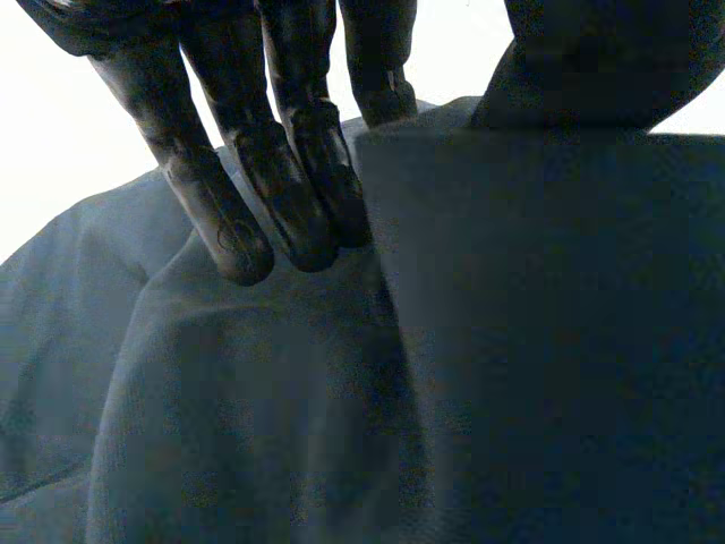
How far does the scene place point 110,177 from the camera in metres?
0.627

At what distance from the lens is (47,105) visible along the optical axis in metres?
0.572

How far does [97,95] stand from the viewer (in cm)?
58.2

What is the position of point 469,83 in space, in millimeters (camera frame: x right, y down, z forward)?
(144, -262, 603)

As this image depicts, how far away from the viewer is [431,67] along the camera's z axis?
0.661 metres

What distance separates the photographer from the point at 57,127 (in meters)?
0.584

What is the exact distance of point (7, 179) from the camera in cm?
59.8

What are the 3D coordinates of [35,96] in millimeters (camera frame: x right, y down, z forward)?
(-421, -230, 566)

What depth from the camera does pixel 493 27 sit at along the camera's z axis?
2.149 feet

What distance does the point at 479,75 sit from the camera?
2.041ft

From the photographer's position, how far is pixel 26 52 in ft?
1.796

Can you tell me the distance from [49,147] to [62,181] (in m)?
0.047

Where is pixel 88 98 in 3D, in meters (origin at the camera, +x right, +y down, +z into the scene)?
(-0.361, -0.234, 0.579)
